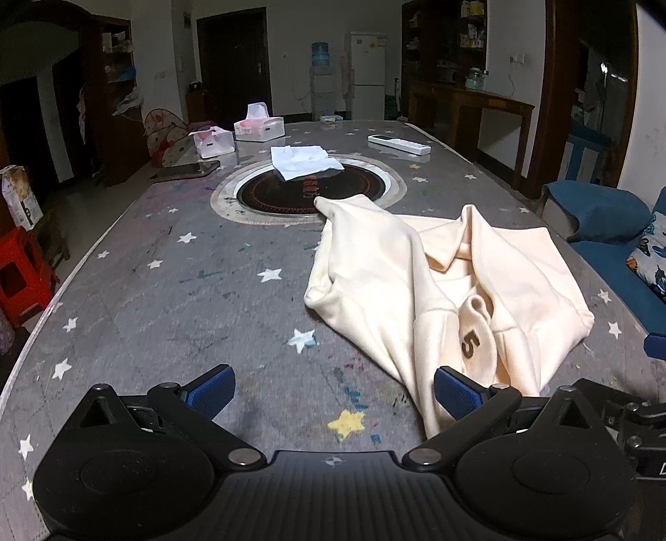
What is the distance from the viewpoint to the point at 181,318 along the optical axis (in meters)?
0.248

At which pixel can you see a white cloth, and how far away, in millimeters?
(304, 160), 556 millimeters

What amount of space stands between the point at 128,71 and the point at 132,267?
13.516 feet

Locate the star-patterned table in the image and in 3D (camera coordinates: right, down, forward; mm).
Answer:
[175, 291], at (-157, -1, 276)

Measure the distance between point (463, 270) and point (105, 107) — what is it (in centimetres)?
389.5

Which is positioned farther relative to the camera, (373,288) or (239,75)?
(239,75)

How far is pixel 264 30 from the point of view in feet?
10.482

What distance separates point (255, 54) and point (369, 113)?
1.949m

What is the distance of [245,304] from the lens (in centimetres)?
26.1

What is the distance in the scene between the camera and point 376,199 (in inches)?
16.74

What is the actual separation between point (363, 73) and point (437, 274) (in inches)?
173.82

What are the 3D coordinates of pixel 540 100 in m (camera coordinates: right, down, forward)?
(1.536, -1.432, 1.588)

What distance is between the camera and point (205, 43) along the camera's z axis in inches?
122.67

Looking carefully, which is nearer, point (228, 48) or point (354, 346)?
point (354, 346)

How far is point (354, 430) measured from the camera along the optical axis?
0.174 meters

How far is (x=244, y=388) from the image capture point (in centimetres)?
19.7

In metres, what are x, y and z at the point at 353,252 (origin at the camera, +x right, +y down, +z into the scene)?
(0.018, -0.039, 0.297)

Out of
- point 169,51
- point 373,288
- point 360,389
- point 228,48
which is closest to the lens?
point 360,389

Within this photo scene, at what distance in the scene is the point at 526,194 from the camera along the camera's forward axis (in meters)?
2.086
